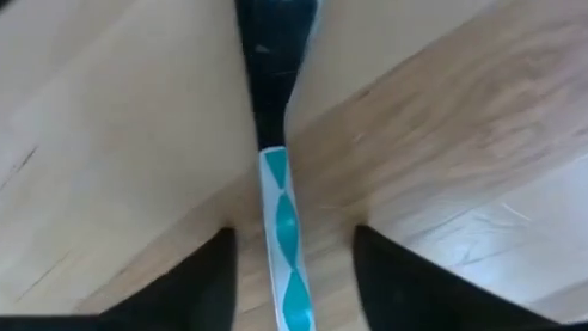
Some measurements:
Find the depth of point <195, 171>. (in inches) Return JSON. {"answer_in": 3.4}
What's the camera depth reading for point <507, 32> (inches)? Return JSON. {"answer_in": 3.0}
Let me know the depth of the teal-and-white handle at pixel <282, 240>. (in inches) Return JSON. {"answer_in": 3.5}
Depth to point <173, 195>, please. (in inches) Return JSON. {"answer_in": 3.5}
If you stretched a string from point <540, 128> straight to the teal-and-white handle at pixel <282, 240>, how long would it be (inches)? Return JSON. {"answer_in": 2.4}
